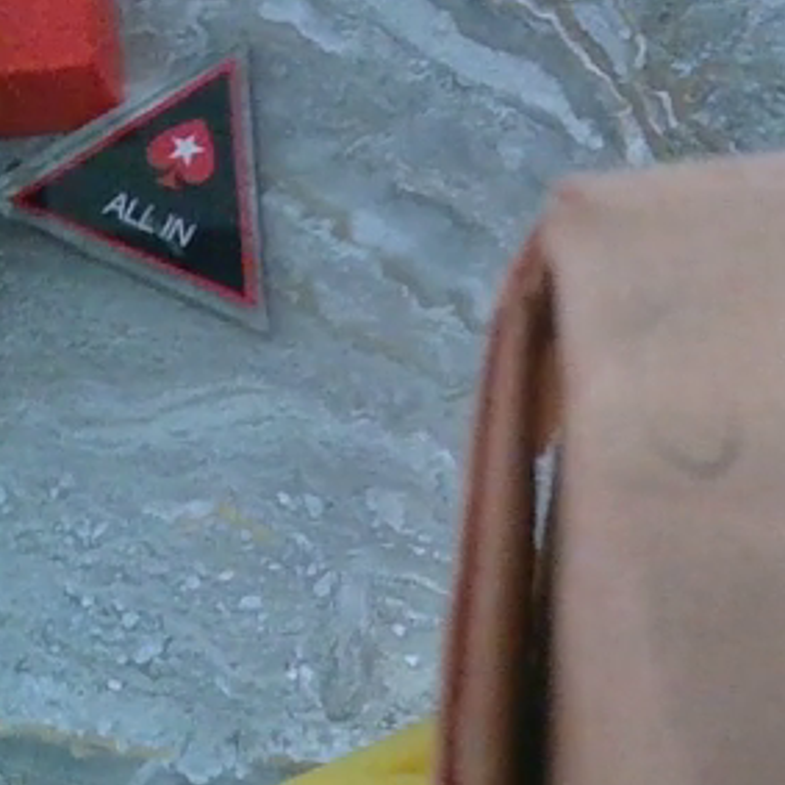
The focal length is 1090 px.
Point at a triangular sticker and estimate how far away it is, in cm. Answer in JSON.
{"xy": [148, 190], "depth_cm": 23.8}
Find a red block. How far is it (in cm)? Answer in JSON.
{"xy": [29, 4], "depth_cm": 22.1}
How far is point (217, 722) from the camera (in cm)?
22.3
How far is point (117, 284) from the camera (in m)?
0.241
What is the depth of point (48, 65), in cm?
21.9
